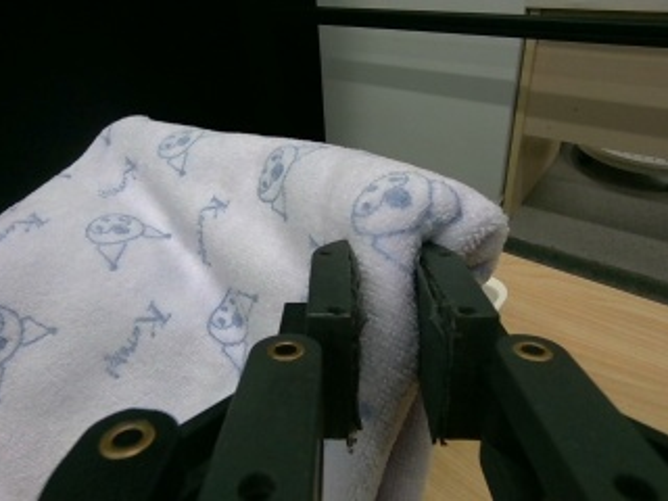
Relative to the camera, pixel (491, 132) sits at a depth of 138.2 centimetres.
The depth at pixel (598, 287) is 44.3 centimetres.
The segment joining pixel (598, 287) and pixel (422, 72) has a length of 110.4 centimetres.
Measured in 3D, the distance from pixel (560, 289) to pixel (328, 418) is 43.2 centimetres.
